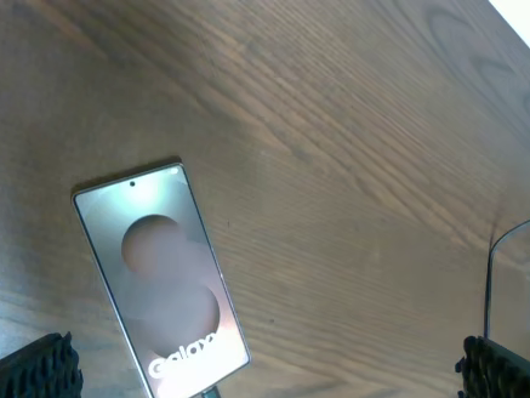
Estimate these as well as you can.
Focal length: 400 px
The phone at x=137, y=211 has a depth from the camera of 267 mm.
The length of the phone at x=137, y=211 is about 162 mm.
A gripper closing on the phone at x=137, y=211 needs an opening of about 77 mm.
